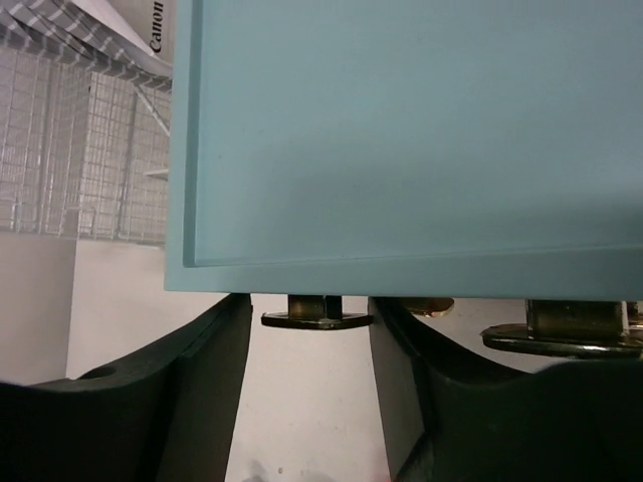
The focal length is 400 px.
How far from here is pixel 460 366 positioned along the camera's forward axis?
0.074 metres

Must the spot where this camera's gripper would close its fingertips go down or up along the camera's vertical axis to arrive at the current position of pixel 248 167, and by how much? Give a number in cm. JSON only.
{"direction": "up", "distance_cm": 4.2}

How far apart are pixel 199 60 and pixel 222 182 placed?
5.1cm

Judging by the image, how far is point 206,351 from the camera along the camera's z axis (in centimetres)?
9.1

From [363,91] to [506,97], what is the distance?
3.3 cm

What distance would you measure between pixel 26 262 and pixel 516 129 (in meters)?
0.871

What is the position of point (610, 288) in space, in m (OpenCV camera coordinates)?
(0.041, 0.006, 0.057)

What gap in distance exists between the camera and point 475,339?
0.214 m

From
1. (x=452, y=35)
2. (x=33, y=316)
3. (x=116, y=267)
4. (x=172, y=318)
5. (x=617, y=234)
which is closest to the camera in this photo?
(x=617, y=234)

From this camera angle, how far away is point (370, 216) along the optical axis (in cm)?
8.7

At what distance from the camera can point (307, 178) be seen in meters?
0.102

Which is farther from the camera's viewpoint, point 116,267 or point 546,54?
point 116,267

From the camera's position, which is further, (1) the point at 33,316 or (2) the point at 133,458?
(1) the point at 33,316

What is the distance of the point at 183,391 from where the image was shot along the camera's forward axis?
0.076 meters

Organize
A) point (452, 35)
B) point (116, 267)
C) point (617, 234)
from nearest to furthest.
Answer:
point (617, 234)
point (452, 35)
point (116, 267)

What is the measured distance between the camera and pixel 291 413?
303mm

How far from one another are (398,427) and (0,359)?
2.810ft

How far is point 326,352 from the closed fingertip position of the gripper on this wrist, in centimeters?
14.7

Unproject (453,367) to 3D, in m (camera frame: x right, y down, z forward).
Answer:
(0.025, 0.023, 0.075)

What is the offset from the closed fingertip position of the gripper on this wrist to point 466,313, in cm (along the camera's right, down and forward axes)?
(8.4, 1.9, 7.0)

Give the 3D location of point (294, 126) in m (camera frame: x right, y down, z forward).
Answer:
(-0.008, -0.032, 0.107)

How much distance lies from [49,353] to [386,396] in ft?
2.797

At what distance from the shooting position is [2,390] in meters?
0.039

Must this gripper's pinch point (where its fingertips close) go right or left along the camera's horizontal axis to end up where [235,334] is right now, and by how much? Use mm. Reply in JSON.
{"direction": "left", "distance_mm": 21}

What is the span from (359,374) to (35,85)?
12.17 inches

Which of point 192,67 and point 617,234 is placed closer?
point 617,234

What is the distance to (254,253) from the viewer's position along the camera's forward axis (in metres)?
0.113
